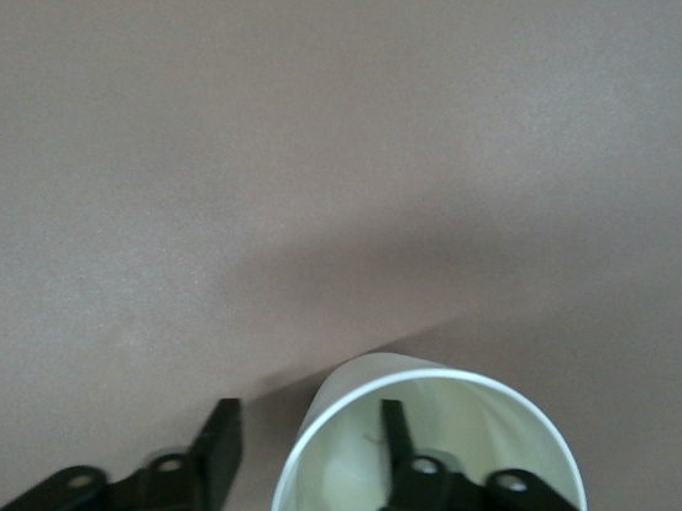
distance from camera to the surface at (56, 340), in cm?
18.7 centimetres.
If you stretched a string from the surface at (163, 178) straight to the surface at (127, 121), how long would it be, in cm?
2.7 centimetres.
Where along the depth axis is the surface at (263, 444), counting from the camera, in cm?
19.1 centimetres.
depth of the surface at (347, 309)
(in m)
0.196 metres.
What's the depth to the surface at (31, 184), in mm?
189 millimetres.
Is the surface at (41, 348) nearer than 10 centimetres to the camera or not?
No.
